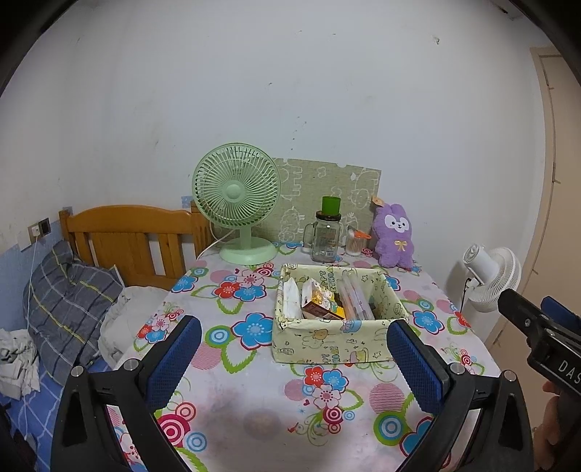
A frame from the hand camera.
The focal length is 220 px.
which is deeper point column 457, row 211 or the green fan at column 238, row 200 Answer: Point column 457, row 211.
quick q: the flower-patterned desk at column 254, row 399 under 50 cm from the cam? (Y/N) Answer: Y.
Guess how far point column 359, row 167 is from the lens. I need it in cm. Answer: ~67.0 cm.
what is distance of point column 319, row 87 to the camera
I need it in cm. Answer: ~56.1 cm.
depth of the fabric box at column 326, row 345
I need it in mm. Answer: ~295 mm.
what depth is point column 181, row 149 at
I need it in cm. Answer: ~63.7 cm.
